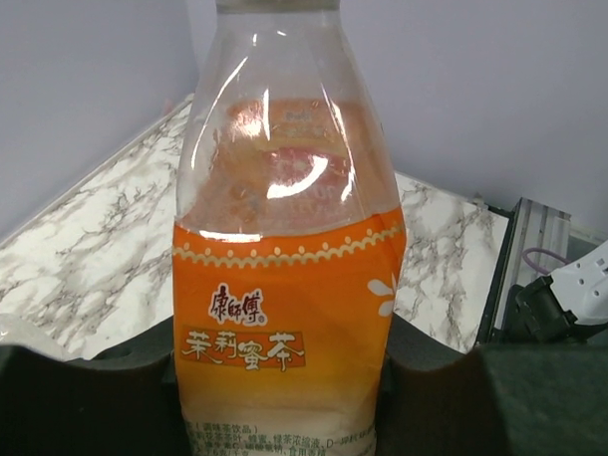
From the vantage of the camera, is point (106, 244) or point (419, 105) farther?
point (419, 105)

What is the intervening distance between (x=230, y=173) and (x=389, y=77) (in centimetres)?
69.5

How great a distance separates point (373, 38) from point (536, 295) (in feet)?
1.575

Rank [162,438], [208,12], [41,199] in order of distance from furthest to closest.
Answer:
[208,12] > [41,199] > [162,438]

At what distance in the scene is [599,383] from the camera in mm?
32

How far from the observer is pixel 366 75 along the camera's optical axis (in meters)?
0.714

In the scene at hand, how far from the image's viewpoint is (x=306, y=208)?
72mm

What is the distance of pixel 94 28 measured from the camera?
63.1cm

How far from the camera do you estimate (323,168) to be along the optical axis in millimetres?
74

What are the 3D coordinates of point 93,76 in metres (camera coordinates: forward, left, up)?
(0.665, 0.358, 0.258)

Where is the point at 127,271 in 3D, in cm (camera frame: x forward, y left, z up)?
(60.4, 27.3, -6.7)

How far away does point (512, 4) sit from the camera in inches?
21.16

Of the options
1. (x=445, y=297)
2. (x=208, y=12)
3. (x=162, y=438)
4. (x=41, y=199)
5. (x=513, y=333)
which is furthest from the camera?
(x=208, y=12)

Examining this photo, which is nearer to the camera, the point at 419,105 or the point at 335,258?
the point at 335,258

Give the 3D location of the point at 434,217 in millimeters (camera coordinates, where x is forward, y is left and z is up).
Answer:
(708, -237, 19)

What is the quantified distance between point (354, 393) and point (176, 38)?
34.96 inches

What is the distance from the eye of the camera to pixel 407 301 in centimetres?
59.7

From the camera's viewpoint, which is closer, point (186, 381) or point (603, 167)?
point (186, 381)

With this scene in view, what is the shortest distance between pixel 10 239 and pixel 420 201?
70.2cm

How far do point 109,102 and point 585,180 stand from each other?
0.859 metres

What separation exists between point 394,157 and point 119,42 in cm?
55.6

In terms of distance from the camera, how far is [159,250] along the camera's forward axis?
63.1 centimetres

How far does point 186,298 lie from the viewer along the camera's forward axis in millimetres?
71
